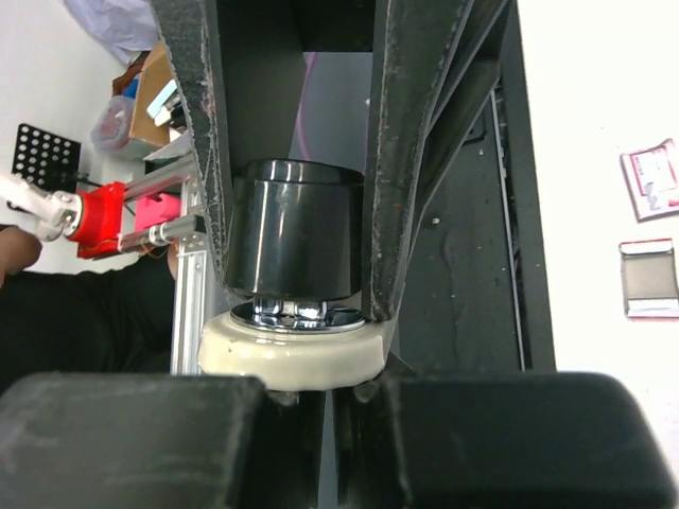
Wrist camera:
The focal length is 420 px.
How far away from the viewer does point x=64, y=140 sit in centimeters? Digits only.
185.5
Nearer to camera: point x=538, y=102, or point x=624, y=205?
point x=624, y=205
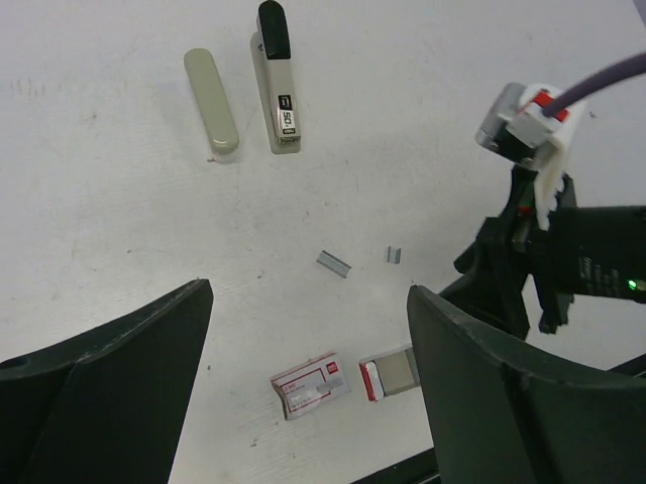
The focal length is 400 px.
How far away from the viewer does point x=248, y=252 sit in centimeters? Digits only.
39.9
Nearer to camera: point x=474, y=104, or point x=346, y=446?
point x=346, y=446
